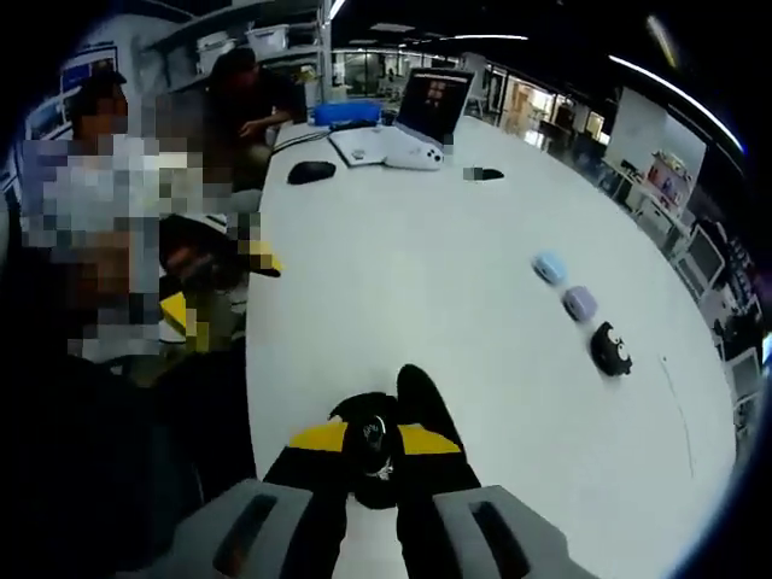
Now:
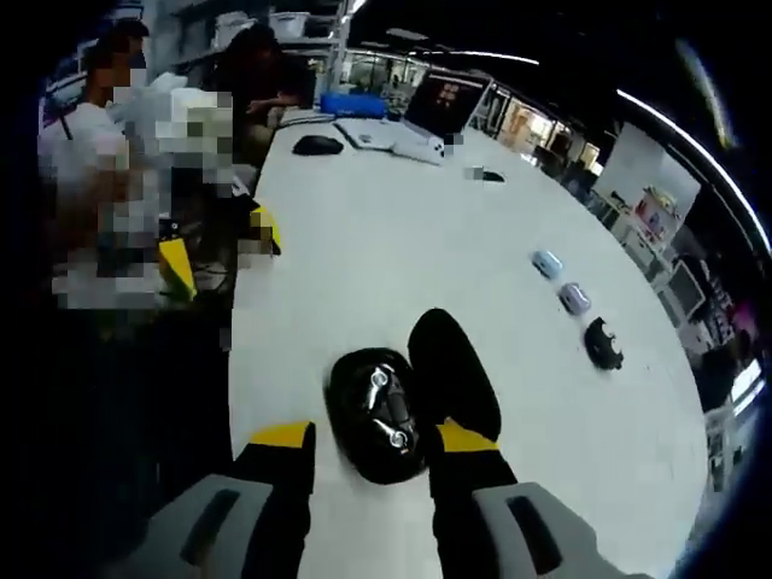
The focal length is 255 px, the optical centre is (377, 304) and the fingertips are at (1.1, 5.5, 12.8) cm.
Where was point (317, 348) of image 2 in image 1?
[323, 381]
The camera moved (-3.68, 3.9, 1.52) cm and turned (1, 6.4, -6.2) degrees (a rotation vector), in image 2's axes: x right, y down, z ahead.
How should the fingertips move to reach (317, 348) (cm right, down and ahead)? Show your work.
Same point in image 1: (323, 381)
Lens distortion: too large to triangulate
Estimated depth ≈ 18.7 cm
Right of the camera = (x − centre x) × depth ÷ focal length = (317 − 377) × 18.7 ÷ 255 = -4.4 cm
Down from the camera = (y − centre y) × depth ÷ focal length = (348 − 304) × 18.7 ÷ 255 = 3.2 cm
Offset = (right, down, depth) − fingertips = (-4.4, 3.2, 18.7) − (1.1, 5.5, 12.8) = (-5.5, -2.3, 5.9) cm
Between the fingers? no
